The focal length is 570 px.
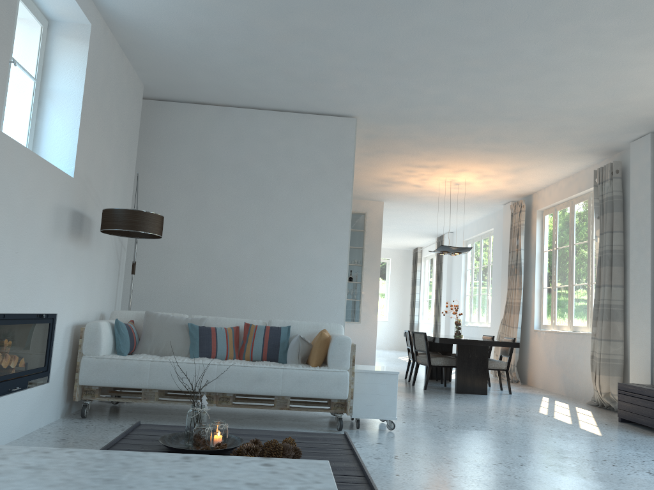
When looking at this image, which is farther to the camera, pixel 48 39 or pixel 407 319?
pixel 407 319

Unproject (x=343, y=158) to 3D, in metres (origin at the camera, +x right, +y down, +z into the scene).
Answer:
(0.19, -1.07, 6.47)

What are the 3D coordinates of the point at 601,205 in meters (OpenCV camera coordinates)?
(3.50, -0.60, 7.24)

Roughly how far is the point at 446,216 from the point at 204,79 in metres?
7.61

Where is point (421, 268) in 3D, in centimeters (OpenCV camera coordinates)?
(291, 49, 1736)

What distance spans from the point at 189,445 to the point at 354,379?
80.5 inches

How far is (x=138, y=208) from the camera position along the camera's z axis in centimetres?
623

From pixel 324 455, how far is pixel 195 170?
4.18 meters

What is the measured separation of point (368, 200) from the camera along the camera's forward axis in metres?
11.1

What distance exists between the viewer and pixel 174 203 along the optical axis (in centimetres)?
627

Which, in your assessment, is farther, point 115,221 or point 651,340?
point 651,340

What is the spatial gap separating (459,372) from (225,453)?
211 inches

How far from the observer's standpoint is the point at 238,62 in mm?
5332

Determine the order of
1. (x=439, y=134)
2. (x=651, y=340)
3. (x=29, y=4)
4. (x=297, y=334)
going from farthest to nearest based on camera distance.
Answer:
(x=439, y=134) > (x=651, y=340) > (x=297, y=334) > (x=29, y=4)

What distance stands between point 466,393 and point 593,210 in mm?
3123

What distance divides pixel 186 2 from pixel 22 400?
10.1 ft

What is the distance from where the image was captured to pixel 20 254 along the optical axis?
3.52 metres

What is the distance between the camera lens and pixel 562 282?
8672 millimetres

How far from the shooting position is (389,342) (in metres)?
18.0

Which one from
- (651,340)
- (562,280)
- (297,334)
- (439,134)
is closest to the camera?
(297,334)

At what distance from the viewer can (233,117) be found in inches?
253

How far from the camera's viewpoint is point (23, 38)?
4.00 metres

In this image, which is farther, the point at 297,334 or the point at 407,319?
the point at 407,319
